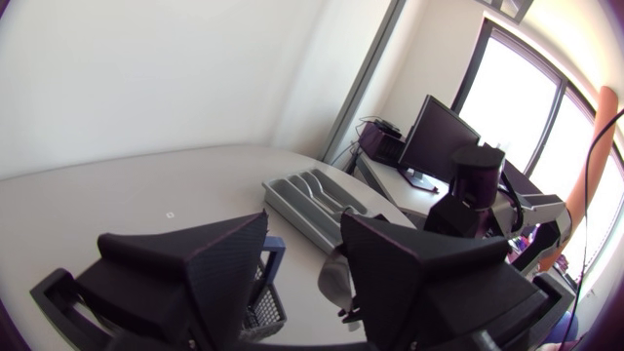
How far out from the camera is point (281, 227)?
1.855 ft

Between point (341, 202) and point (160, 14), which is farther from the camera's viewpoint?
point (341, 202)

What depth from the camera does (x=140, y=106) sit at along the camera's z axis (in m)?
0.495

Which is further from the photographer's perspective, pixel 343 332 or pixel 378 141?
pixel 378 141

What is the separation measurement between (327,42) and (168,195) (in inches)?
36.67

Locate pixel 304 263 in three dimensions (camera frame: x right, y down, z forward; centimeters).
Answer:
(0.5, 24.7, 48.3)

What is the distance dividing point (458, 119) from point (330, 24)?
39.21 inches

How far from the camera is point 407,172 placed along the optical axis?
58.35 inches

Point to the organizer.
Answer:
[317,199]

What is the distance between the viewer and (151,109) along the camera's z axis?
0.530m

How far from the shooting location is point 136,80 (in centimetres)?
44.7

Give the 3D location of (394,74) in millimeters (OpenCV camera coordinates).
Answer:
(892, -824, 1912)

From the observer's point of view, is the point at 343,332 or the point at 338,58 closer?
the point at 343,332

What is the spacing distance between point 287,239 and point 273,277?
0.256 metres

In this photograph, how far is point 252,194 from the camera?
640 millimetres

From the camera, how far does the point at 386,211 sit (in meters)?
0.868

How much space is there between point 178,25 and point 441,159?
5.055ft

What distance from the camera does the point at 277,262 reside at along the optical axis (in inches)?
10.36
